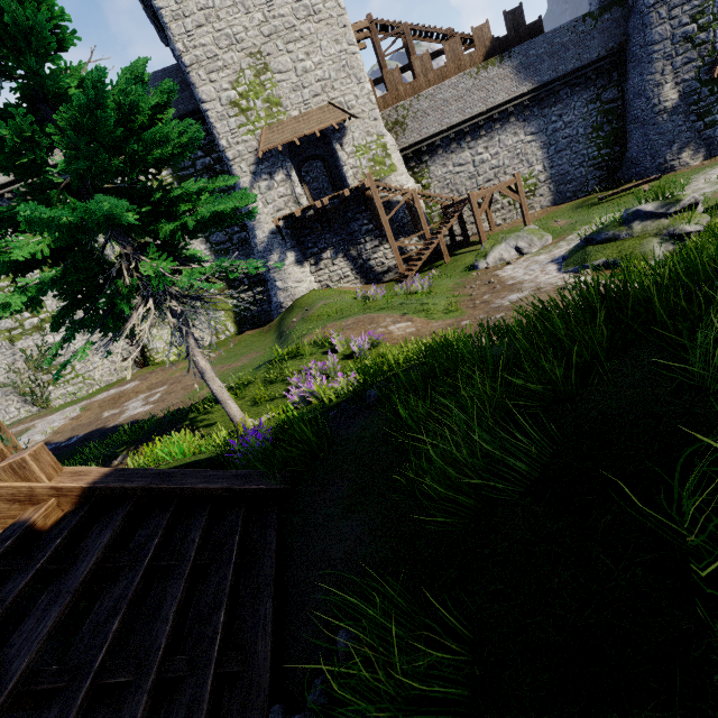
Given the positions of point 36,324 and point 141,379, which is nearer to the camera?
point 141,379

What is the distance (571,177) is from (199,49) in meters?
24.7

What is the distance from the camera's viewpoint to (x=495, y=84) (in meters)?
23.2

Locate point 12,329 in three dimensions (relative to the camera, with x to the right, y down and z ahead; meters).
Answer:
(-23.21, -1.99, 24.08)

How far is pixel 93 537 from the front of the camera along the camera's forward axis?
3533 mm

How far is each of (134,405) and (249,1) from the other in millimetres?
22574

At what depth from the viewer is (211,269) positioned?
6.88 m

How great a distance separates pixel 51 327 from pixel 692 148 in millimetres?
32485

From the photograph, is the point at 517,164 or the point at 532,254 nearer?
the point at 532,254

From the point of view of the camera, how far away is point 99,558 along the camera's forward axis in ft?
10.6

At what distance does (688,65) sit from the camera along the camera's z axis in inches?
807

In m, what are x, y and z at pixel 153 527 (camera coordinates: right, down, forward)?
(-2.16, 1.77, 3.77)

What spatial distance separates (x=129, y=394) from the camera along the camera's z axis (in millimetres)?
20438

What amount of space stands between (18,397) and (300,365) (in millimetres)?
26207

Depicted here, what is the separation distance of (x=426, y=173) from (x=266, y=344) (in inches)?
661

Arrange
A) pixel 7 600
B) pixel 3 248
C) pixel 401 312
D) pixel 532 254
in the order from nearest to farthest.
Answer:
pixel 7 600
pixel 3 248
pixel 401 312
pixel 532 254

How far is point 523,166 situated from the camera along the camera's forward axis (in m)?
25.1

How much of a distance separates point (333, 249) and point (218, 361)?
34.1ft

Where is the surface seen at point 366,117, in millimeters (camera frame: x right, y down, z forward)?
(448, -14858, 22062)

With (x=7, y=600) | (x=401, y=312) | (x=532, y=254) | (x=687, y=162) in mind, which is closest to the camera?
(x=7, y=600)

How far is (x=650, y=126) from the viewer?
21938mm

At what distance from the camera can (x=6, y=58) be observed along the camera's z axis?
18.3 ft
